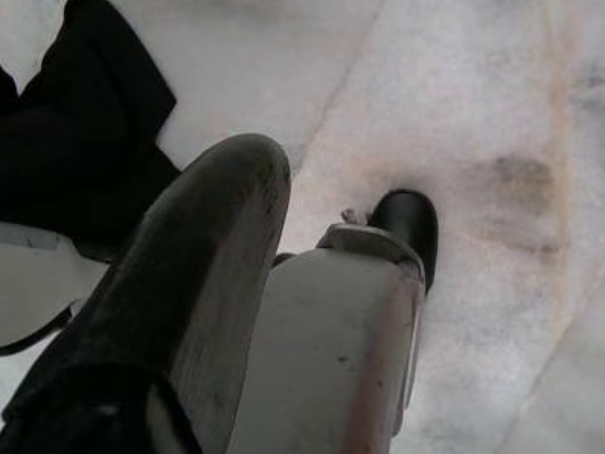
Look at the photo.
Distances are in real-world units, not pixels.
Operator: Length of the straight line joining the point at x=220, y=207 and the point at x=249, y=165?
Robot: Approx. 0.6 in.
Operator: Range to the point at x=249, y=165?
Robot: Approx. 3.6 in.
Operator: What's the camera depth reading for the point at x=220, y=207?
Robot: Approx. 3.1 in.
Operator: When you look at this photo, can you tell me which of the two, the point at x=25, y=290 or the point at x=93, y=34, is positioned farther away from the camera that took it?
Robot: The point at x=93, y=34.
